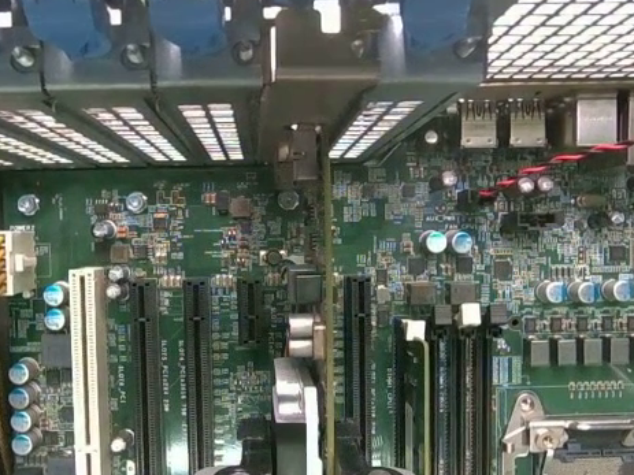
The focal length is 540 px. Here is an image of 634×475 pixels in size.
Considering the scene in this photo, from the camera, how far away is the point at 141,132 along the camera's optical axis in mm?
139

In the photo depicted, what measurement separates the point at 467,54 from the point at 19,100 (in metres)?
0.087

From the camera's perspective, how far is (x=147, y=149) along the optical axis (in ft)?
0.543

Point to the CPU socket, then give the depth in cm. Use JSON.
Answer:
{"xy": [600, 468], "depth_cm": 21.8}

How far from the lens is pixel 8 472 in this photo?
7.61 inches

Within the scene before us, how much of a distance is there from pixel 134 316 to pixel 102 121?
9.6 centimetres

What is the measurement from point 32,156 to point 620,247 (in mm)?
219

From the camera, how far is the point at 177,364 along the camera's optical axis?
0.204 metres

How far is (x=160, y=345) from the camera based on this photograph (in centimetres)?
20.3

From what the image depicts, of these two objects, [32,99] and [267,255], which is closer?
[32,99]

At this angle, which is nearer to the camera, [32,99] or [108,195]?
[32,99]

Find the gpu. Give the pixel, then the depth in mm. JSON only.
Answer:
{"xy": [297, 419], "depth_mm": 128}

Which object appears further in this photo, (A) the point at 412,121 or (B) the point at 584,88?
(B) the point at 584,88

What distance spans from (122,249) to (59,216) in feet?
0.091

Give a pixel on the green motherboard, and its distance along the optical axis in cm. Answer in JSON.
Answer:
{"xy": [518, 234], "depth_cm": 21.7}

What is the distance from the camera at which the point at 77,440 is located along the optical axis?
0.187m

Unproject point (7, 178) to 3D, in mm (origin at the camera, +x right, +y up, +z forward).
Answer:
(-119, 23, 198)

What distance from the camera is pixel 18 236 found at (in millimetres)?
183

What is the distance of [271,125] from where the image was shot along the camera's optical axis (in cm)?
13.3

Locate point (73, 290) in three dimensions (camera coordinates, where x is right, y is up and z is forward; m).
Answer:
(-0.088, -0.019, 0.187)
